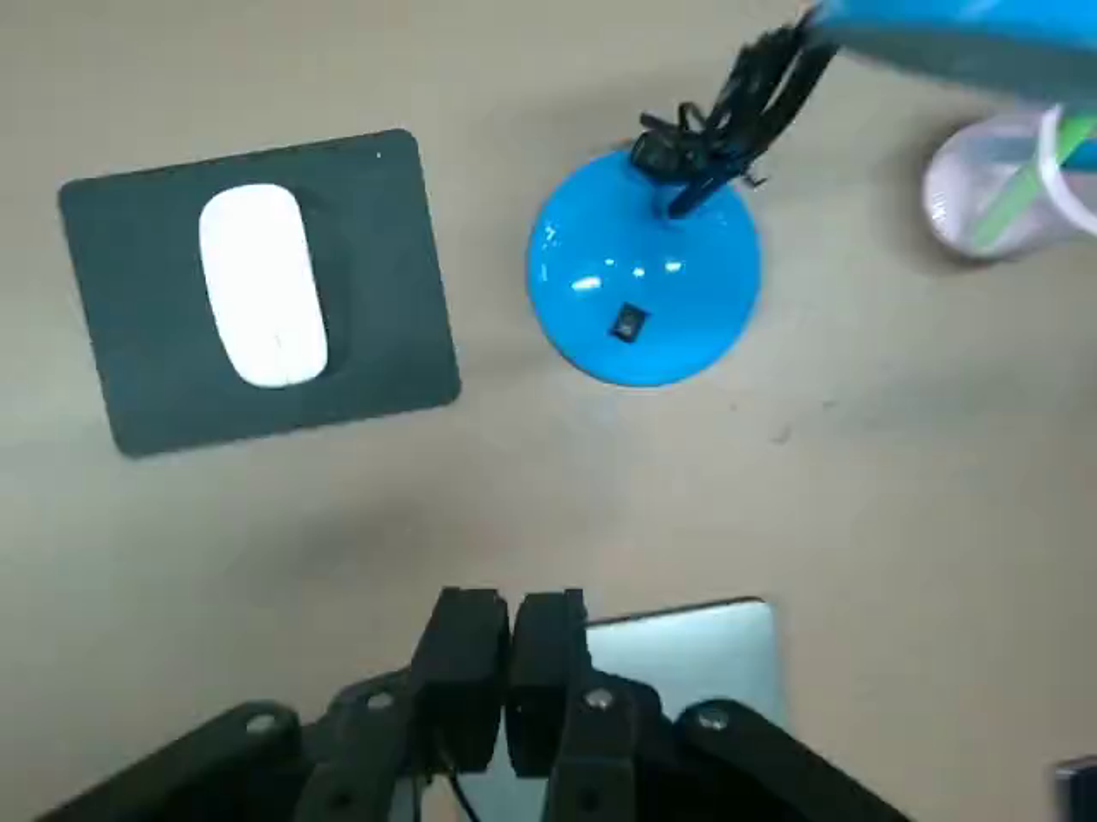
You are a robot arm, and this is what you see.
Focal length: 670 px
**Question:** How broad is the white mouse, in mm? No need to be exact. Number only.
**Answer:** 56

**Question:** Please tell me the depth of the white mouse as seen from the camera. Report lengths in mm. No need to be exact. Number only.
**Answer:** 363

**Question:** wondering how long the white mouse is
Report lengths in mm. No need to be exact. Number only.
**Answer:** 110

